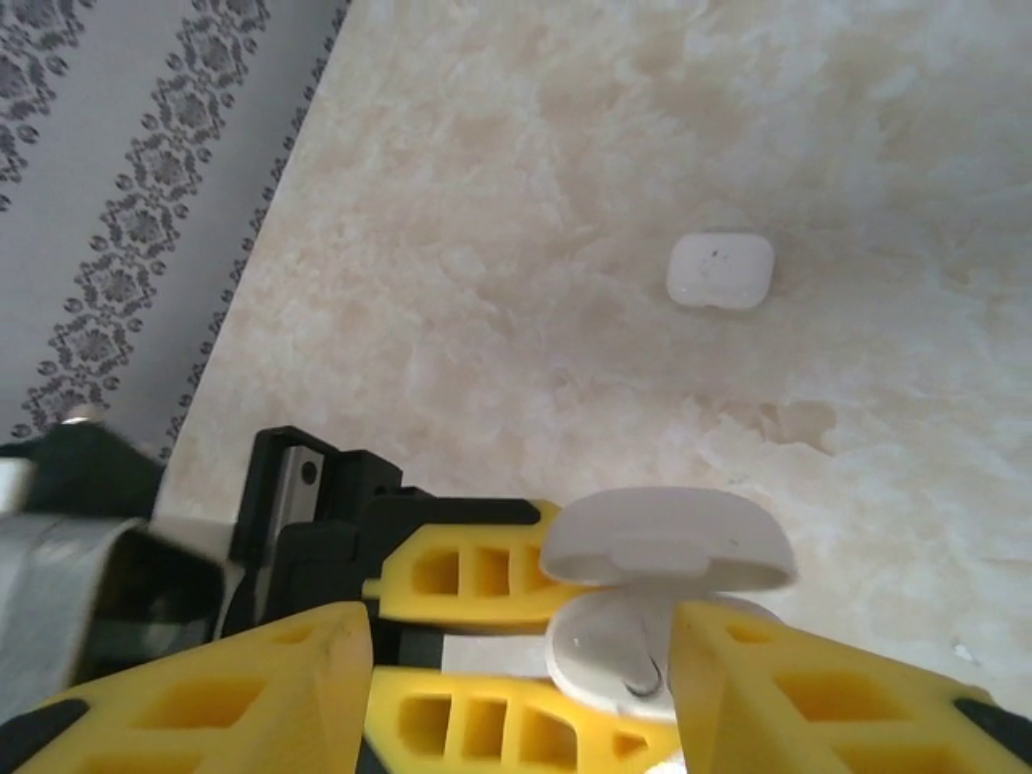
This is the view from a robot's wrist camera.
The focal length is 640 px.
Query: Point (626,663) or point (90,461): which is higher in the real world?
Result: point (90,461)
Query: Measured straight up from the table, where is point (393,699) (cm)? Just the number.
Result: 26.7
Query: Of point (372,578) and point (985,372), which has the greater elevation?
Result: point (372,578)
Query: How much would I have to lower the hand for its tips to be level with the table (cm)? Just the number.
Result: 28.4
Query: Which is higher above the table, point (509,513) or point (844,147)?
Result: point (509,513)
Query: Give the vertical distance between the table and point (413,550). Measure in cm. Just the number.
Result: 26.0
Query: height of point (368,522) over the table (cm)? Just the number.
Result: 26.3
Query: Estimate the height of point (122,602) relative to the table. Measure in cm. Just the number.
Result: 31.7
